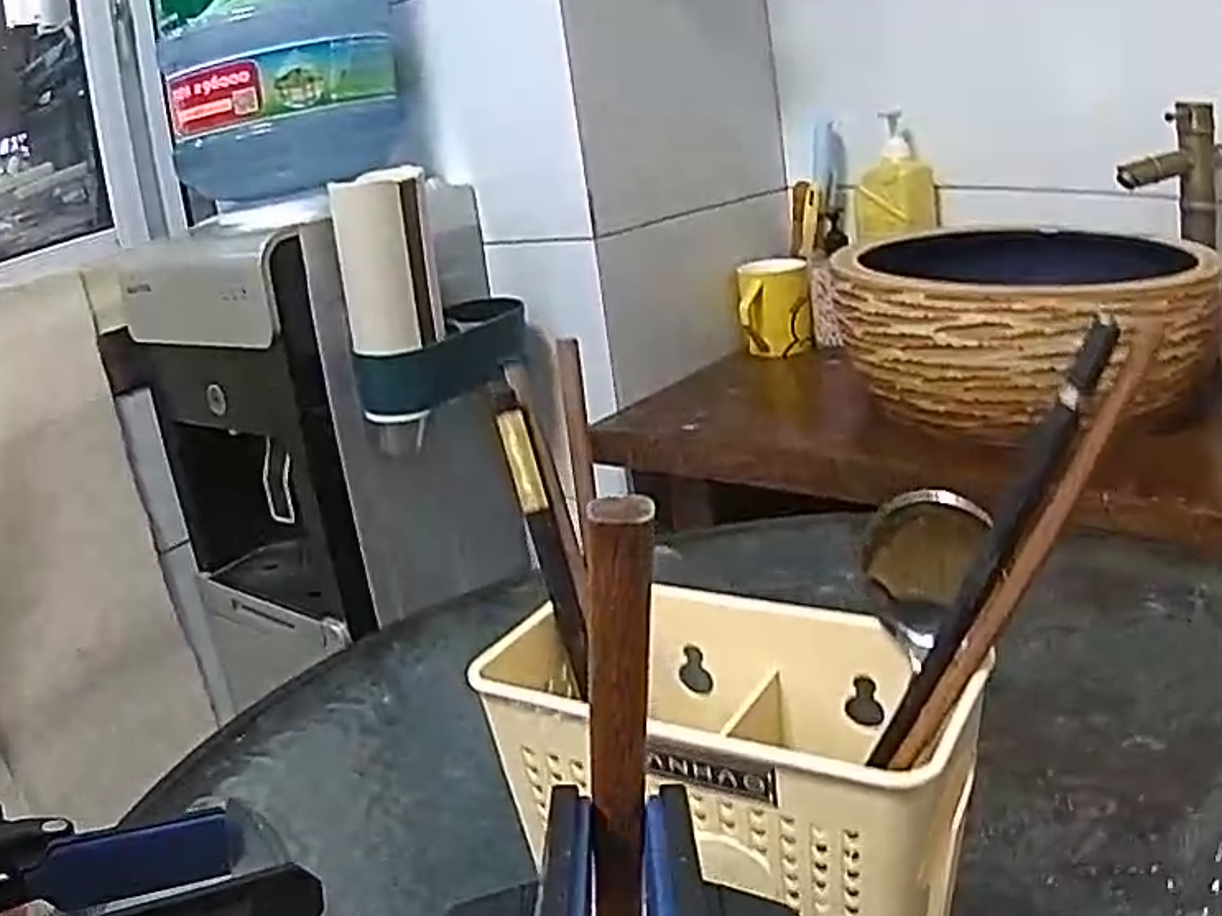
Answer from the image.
Which would a lidar pulse from the camera bounce back from later: the slim brown wooden chopstick at (624, 786) or the small shiny spoon at (916, 550)? -> The small shiny spoon
Moving leftward in the image from the small shiny spoon at (916, 550), is the gripper heading away from or toward the slim brown wooden chopstick at (624, 786)? -> Toward
From the camera's angle, does the slim brown wooden chopstick at (624, 786) head right if it's pushed at the small shiny spoon at (916, 550)? -> Yes
